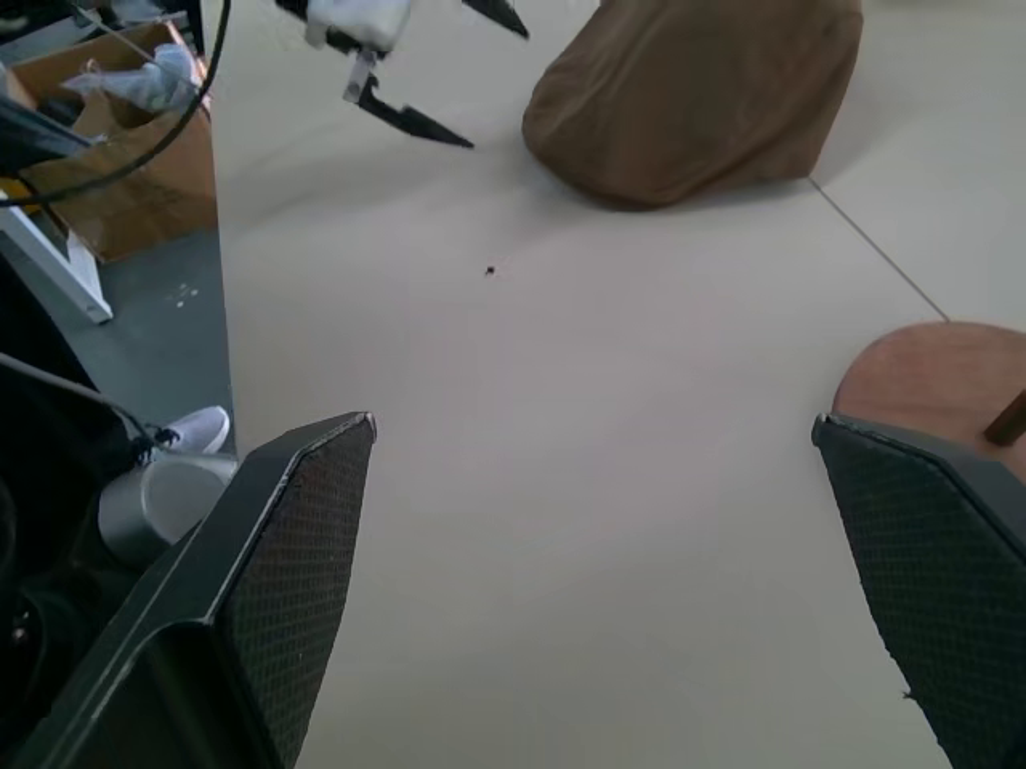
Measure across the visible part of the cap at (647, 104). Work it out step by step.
Physical span ≈ 20.4 cm
Edges: (528, 104), (840, 104)
Span in the image = 840 - 528 = 312 px
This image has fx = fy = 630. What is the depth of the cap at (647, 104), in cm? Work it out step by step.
Depth = focal length * physical span / span in the image = 630 * 20.4 / 312 = 41.2 cm
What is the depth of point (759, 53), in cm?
37.5
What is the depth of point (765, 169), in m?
0.41
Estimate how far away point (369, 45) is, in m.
0.36
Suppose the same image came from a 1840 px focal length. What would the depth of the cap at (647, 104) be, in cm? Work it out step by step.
Depth = focal length * physical span / span in the image = 1840 * 20.4 / 312 = 120.3 cm
